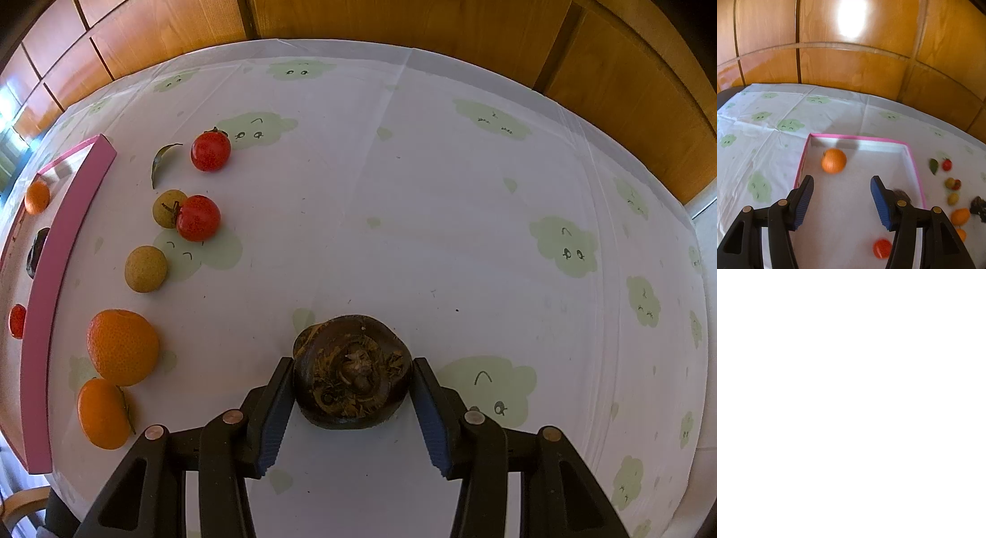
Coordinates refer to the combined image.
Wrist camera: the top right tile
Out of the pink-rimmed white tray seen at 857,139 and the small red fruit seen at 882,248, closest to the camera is the small red fruit.
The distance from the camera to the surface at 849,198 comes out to 7 in.
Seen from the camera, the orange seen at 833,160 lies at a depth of 7 in.
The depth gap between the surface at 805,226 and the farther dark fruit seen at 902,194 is 1 in.
